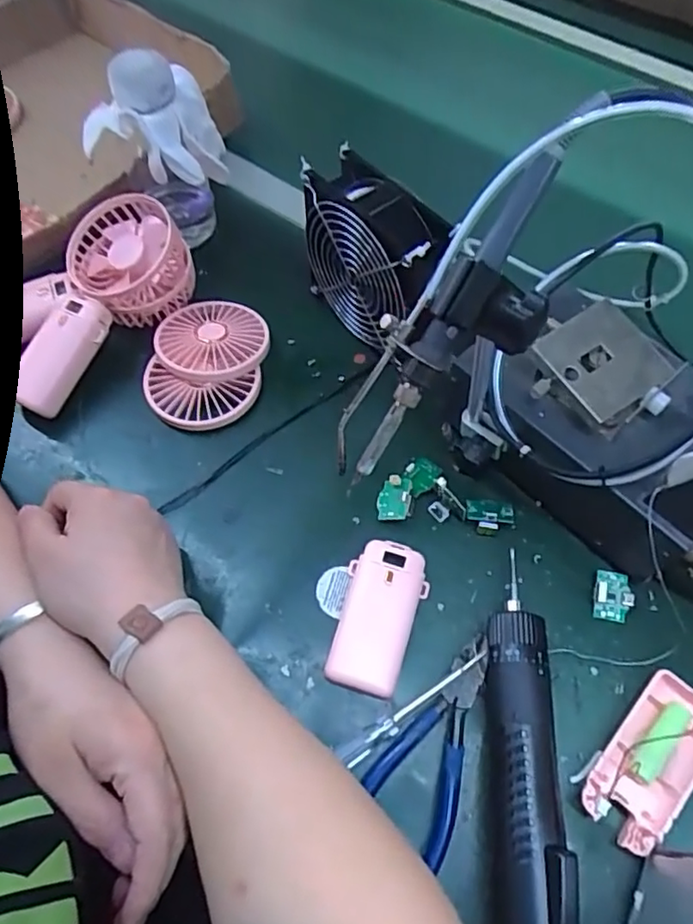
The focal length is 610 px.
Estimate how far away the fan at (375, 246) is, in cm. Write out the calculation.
Edge pixels: (300, 160), (437, 266)
Actual span ≈ 13.0 cm
Apparent span = √((437 - 300)² + (266 - 160)²) = 173 px
Distance = focal length × actual span / apparent span = 610 × 13.0 / 173 = 45.8 cm
